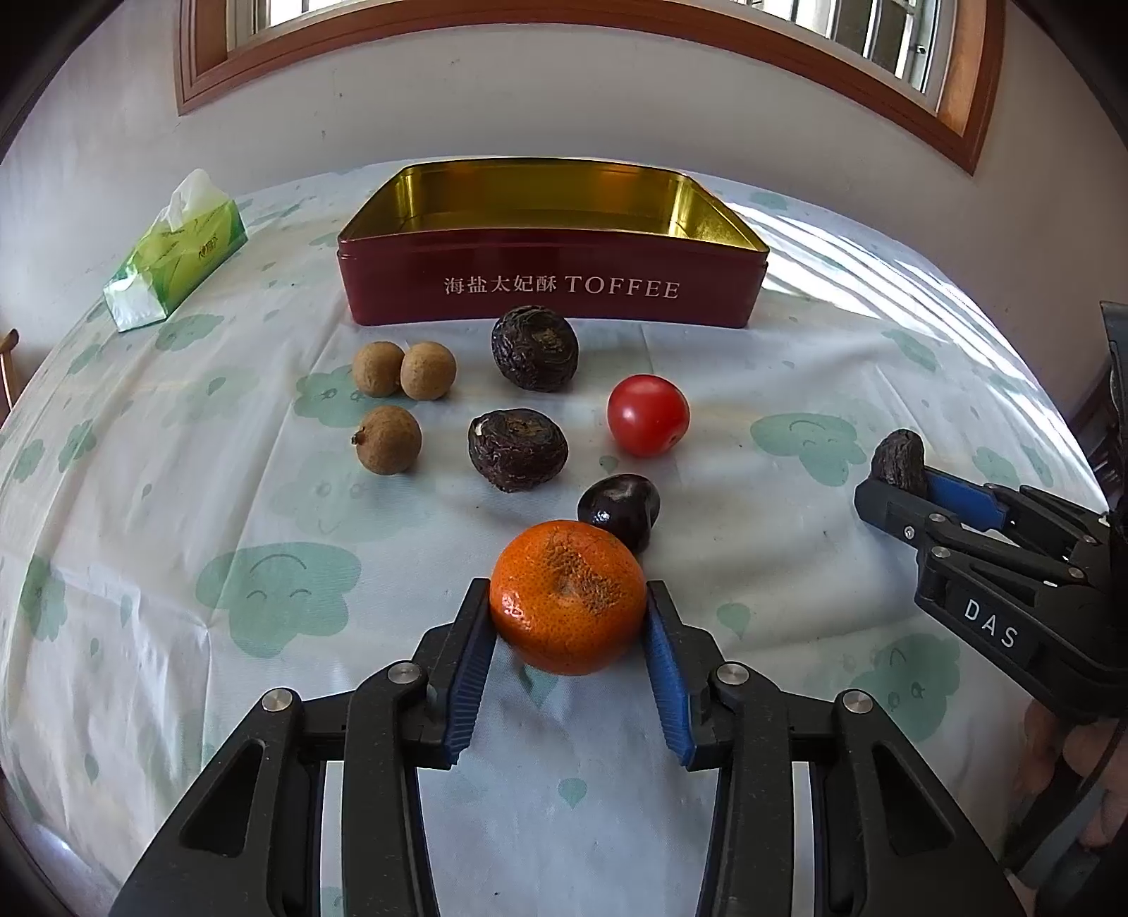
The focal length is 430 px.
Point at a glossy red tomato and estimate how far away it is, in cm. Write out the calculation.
Pixel: (647, 415)
Opposite edges: (648, 374), (648, 458)
Size in the image = 458 - 374 = 84 px
Actual size ≈ 3.1 cm
Distance from the camera = focal length * actual size / size in the image = 430 * 3.1 / 84 = 15.9 cm
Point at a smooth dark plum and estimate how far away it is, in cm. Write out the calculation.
Pixel: (619, 508)
Opposite edges: (591, 486), (654, 525)
Size in the image = sqrt((654 - 591)^2 + (525 - 486)^2) = 74 px
Actual size ≈ 2.3 cm
Distance from the camera = focal length * actual size / size in the image = 430 * 2.3 / 74 = 13.4 cm
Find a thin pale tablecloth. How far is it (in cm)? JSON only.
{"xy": [212, 494], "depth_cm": 13.9}
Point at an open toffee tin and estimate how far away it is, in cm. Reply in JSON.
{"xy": [550, 290], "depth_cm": 20.6}
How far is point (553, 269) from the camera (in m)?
0.20
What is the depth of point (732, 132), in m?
0.49
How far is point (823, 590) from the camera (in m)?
0.14
